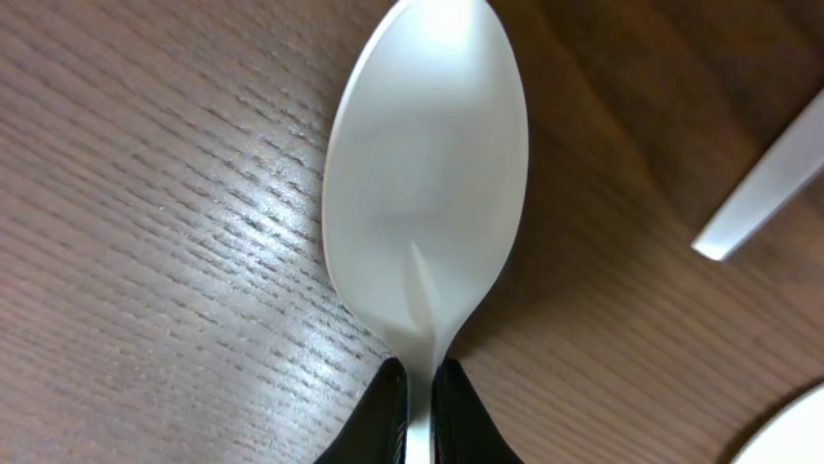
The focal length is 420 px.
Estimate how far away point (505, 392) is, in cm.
10.8
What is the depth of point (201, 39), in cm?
7.6
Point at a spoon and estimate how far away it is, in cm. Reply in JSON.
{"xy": [425, 178], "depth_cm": 8.3}
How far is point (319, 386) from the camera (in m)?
0.106
